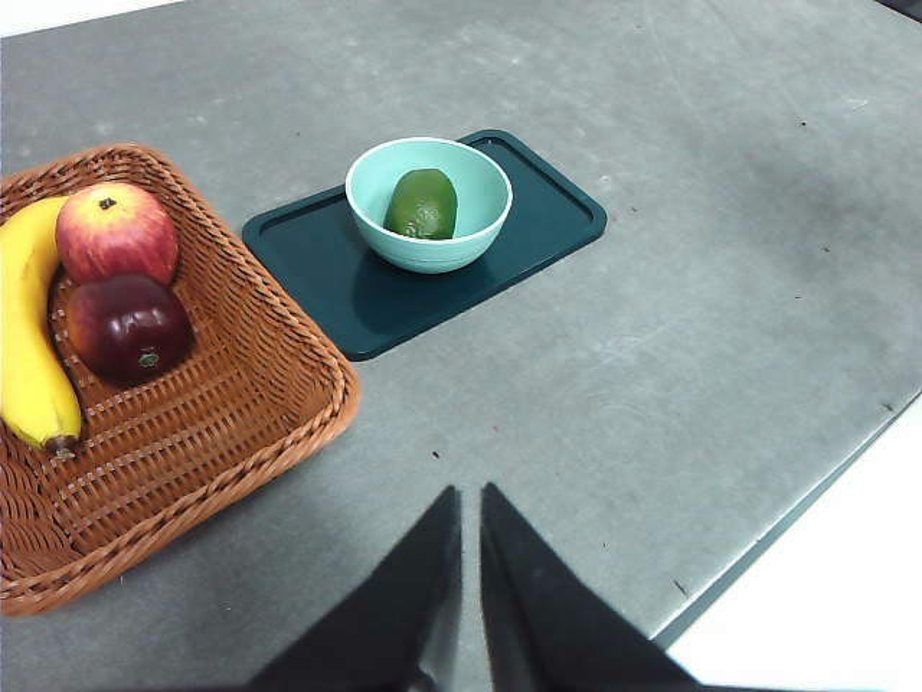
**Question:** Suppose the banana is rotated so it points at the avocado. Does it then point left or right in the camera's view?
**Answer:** right

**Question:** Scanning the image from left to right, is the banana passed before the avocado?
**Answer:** yes

